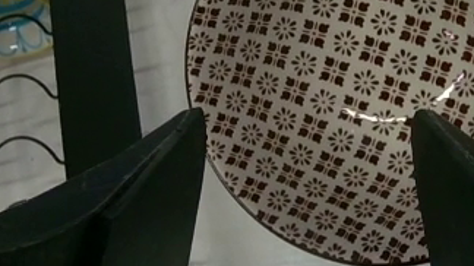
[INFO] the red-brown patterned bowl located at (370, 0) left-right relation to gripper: right
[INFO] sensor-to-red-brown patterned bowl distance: 8 inches
